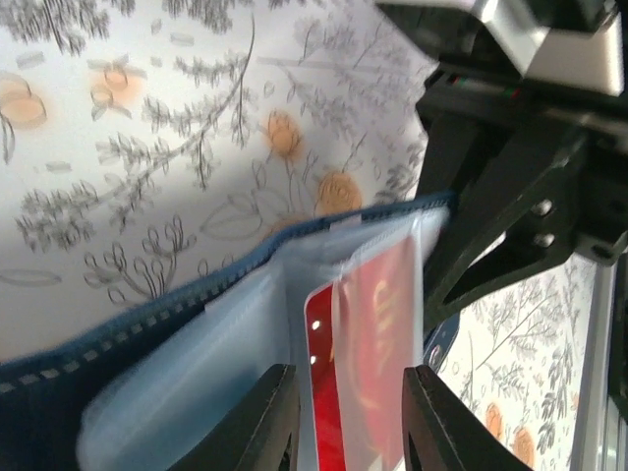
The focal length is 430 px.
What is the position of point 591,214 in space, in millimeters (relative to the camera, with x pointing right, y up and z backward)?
(109, 8, -158)

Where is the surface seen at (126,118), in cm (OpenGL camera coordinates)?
(-6.1, 3.8, -14.3)

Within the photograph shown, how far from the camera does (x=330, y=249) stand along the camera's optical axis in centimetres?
11.3

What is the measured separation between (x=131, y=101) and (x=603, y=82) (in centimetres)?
15.8

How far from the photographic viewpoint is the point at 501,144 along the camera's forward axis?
15.5 centimetres

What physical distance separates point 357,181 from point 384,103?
5.9 cm

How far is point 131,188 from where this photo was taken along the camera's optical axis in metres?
0.139

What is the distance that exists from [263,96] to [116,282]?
97 millimetres

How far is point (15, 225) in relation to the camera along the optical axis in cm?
11.8

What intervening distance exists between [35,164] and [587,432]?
1.324ft

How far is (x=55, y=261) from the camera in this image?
0.400 feet

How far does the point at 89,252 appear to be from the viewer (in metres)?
0.128

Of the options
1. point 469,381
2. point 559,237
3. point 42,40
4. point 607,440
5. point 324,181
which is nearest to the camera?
point 42,40

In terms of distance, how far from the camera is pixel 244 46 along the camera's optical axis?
18.2cm

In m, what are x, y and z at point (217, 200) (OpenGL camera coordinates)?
(-0.035, 0.013, -0.158)

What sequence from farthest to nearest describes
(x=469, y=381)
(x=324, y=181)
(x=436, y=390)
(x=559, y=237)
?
(x=469, y=381) > (x=324, y=181) > (x=559, y=237) > (x=436, y=390)

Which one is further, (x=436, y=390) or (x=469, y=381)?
(x=469, y=381)

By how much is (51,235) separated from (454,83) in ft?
0.500

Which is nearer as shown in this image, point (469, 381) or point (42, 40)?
point (42, 40)

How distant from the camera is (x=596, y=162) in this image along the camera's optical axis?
0.470 feet

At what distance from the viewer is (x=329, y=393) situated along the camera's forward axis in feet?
0.379

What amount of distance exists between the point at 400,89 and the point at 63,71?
18.0 centimetres
